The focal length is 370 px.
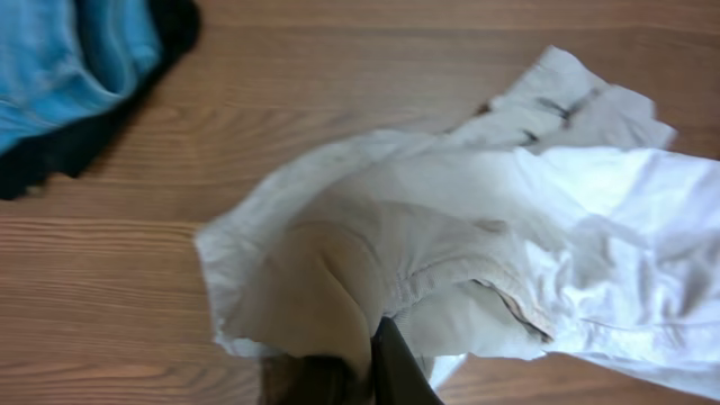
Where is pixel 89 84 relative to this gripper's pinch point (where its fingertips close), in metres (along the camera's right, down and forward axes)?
(-0.218, -0.130, 0.196)

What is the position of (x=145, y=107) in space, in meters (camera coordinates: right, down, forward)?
(-0.233, -0.104, 0.391)

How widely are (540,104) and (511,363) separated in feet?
0.928

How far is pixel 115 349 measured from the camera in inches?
15.86

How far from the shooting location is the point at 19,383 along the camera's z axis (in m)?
0.405

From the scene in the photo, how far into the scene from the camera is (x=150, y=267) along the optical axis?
399 mm

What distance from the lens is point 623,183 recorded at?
313 millimetres

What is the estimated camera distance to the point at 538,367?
402 millimetres

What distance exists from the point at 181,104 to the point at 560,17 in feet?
1.366

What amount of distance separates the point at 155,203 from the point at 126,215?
1.40 inches

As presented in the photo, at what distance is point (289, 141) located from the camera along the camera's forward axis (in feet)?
1.288

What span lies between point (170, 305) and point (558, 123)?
0.454 m

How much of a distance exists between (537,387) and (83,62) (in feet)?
1.768

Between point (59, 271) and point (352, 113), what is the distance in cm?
36.8

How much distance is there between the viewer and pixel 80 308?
401 mm

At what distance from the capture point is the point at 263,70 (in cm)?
38.9

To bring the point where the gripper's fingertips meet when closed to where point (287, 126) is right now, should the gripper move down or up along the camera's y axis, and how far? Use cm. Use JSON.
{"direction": "up", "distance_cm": 11.7}

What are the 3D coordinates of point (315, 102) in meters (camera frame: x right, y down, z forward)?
(-0.049, -0.108, 0.391)

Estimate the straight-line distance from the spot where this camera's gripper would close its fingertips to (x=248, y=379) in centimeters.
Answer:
37.0

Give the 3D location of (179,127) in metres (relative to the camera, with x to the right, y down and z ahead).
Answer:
(-0.196, -0.082, 0.392)

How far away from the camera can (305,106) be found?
391mm

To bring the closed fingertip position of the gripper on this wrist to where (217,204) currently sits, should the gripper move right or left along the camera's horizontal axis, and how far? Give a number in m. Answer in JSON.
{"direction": "left", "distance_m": 0.155}
